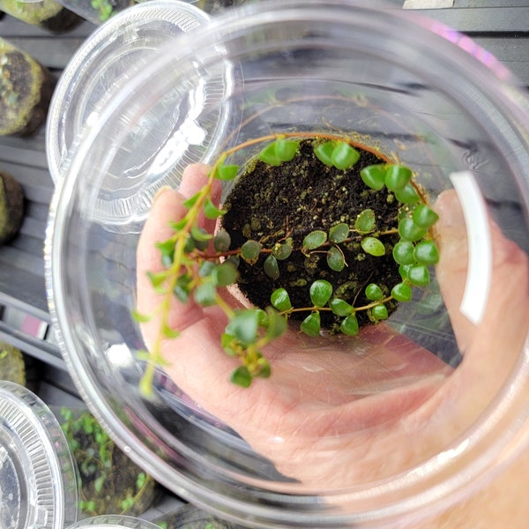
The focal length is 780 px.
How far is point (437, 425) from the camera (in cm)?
18.9
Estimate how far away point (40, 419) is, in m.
0.284
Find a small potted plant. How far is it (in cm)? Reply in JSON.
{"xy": [295, 246], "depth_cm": 21.7}
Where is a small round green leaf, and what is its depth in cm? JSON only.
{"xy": [244, 325], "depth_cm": 17.0}
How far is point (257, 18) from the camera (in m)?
0.183
